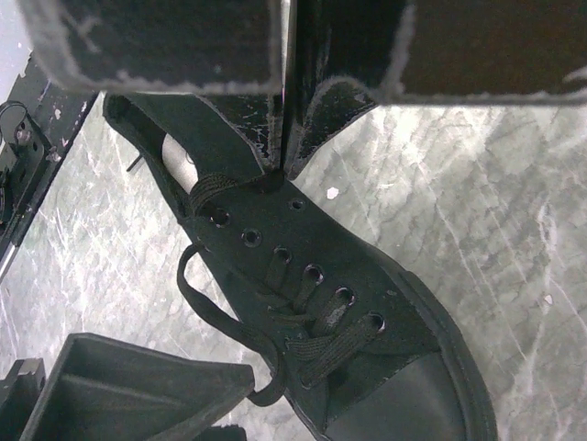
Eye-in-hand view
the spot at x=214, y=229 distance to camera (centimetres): 17.8
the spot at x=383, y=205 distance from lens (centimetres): 21.0
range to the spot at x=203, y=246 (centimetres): 18.9
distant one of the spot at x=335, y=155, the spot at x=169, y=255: spot at x=169, y=255
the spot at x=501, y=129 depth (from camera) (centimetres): 18.5
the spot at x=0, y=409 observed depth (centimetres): 13.1
